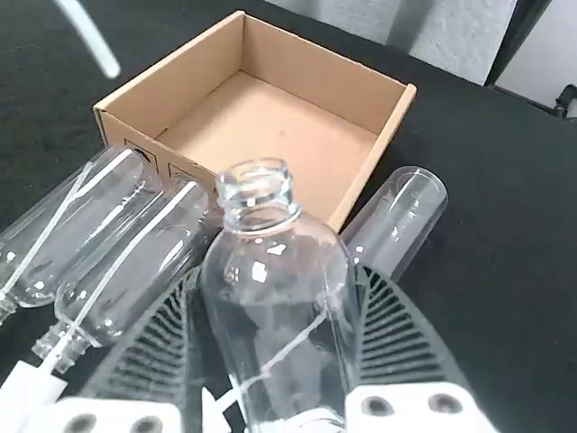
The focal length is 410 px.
Query: Quick one: depth of the point at [106, 317]? In cm, please. Just the number.
Result: 18.8
Query: Given 51 cm, is the box at [261, 117] nearer the camera than that? (yes/no)
Result: yes
Query: What is the depth value of the point at [535, 69]? In cm, please. Just the number.
Result: 137.1
Query: What's the camera depth reading for the point at [95, 38]? In cm, please. Just the number.
Result: 33.4
Query: camera to the point at [144, 262] distance pls
In cm, please. Just the number.
Result: 20.1
